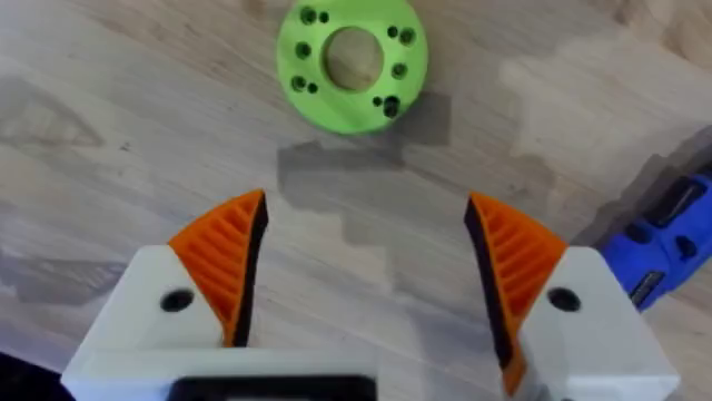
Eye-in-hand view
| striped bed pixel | Striped bed not found. |
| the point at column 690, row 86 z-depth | 255 millimeters. |
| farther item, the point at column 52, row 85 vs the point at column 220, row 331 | The point at column 52, row 85. |
